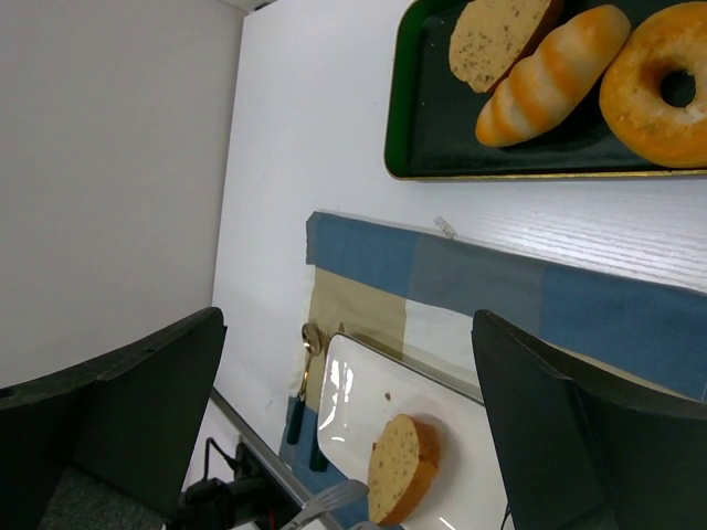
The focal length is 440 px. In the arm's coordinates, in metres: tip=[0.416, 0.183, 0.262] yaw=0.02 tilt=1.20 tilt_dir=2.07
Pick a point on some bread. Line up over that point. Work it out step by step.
Bread: pixel (403, 464)
Spot straight below the gripper: (613, 313)
Gap right in the image ≈ -0.178 m
Gap up in the image ≈ -0.141 m
Image right, in the arm's axes = (cos(yaw), sin(yaw)) = (cos(0.02), sin(0.02)) = (1.000, 0.020)
Image up, in the arm's axes = (-sin(yaw), cos(yaw)) = (-0.020, 1.000)
Move = gap right × image right + gap up × image up = -0.178 × (1.000, 0.020) + (-0.141) × (-0.020, 1.000) = (-0.175, -0.145) m
New position = tip + move = (0.416, 0.183) + (-0.175, -0.145) = (0.241, 0.038) m
Length of the move = √((-0.175)² + (-0.145)²) = 0.227 m
Lined up before moving (within 0.02 m)? 0.227 ≥ 0.02, so no
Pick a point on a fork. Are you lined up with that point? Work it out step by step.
Fork: pixel (335, 497)
Spot straight below the gripper: (613, 313)
Gap right in the image ≈ -0.315 m
Gap up in the image ≈ -0.222 m
Image right, in the arm's axes = (cos(yaw), sin(yaw)) = (cos(0.02), sin(0.02)) = (1.000, 0.020)
Image up, in the arm's axes = (-sin(yaw), cos(yaw)) = (-0.020, 1.000)
Move = gap right × image right + gap up × image up = -0.315 × (1.000, 0.020) + (-0.222) × (-0.020, 1.000) = (-0.311, -0.228) m
New position = tip + move = (0.416, 0.183) + (-0.311, -0.228) = (0.105, -0.045) m
Length of the move = √((-0.311)² + (-0.228)²) = 0.386 m
Lined up (within 0.02 m)? 0.386 ≥ 0.02, so no
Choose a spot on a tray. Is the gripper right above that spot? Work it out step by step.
Tray: pixel (431, 140)
Spot straight below the gripper: (613, 313)
Gap right in the image ≈ -0.163 m
Gap up in the image ≈ 0.171 m
Image right, in the arm's axes = (cos(yaw), sin(yaw)) = (cos(0.02), sin(0.02)) = (1.000, 0.020)
Image up, in the arm's axes = (-sin(yaw), cos(yaw)) = (-0.020, 1.000)
Move = gap right × image right + gap up × image up = -0.163 × (1.000, 0.020) + 0.171 × (-0.020, 1.000) = (-0.166, 0.168) m
New position = tip + move = (0.416, 0.183) + (-0.166, 0.168) = (0.250, 0.351) m
Length of the move = √((-0.166)² + 0.168²) = 0.236 m
Lined up (within 0.02 m)? 0.236 ≥ 0.02, so no
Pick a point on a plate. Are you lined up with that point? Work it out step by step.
Plate: pixel (369, 387)
Spot straight below the gripper: (613, 313)
Gap right in the image ≈ -0.256 m
Gap up in the image ≈ -0.084 m
Image right, in the arm's axes = (cos(yaw), sin(yaw)) = (cos(0.02), sin(0.02)) = (1.000, 0.020)
Image up, in the arm's axes = (-sin(yaw), cos(yaw)) = (-0.020, 1.000)
Move = gap right × image right + gap up × image up = -0.256 × (1.000, 0.020) + (-0.084) × (-0.020, 1.000) = (-0.254, -0.089) m
New position = tip + move = (0.416, 0.183) + (-0.254, -0.089) = (0.162, 0.094) m
Length of the move = √((-0.254)² + (-0.089)²) = 0.269 m
Lined up (within 0.02 m)? 0.269 ≥ 0.02, so no
